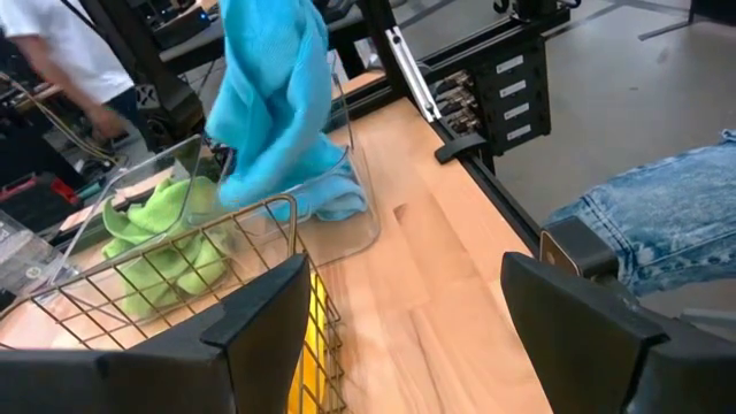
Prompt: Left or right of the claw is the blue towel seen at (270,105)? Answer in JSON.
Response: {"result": "left"}

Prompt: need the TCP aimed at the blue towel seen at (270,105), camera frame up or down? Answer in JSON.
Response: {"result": "up"}

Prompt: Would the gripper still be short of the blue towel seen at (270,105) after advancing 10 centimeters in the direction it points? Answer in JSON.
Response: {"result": true}

